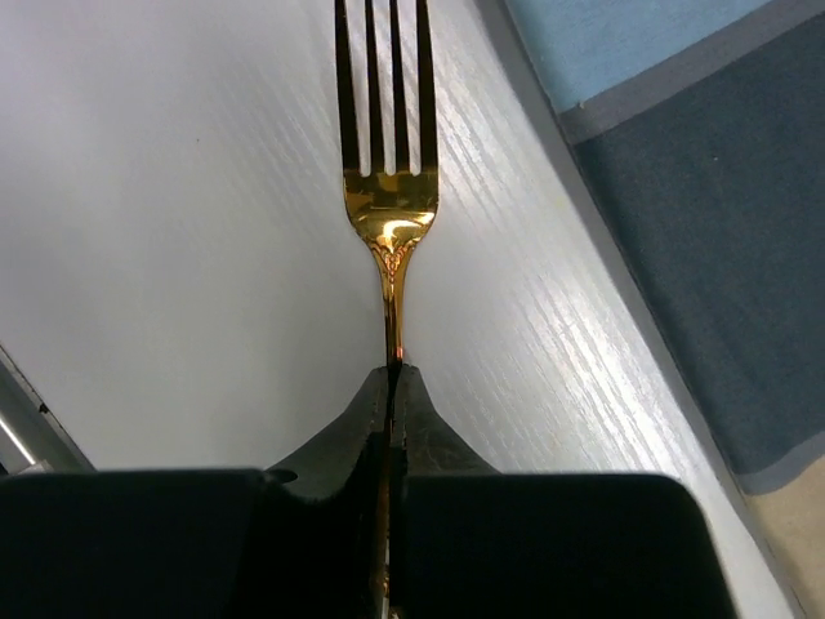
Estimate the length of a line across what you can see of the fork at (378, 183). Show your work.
Physical size ≈ 2.5 cm
Endpoints: (344, 185), (437, 180)
Size in the image = √((437 − 344)² + (185 − 180)²) = 93 px
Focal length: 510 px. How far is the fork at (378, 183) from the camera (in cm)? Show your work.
Distance from the camera = focal length × physical size ÷ size in the image = 510 × 2.5 ÷ 93 = 13.7 cm
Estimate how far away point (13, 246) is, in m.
0.14
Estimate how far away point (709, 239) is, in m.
0.13
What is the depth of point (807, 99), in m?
0.12
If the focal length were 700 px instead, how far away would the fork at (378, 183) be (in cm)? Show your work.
Distance from the camera = focal length × physical size ÷ size in the image = 700 × 2.5 ÷ 93 = 18.8 cm
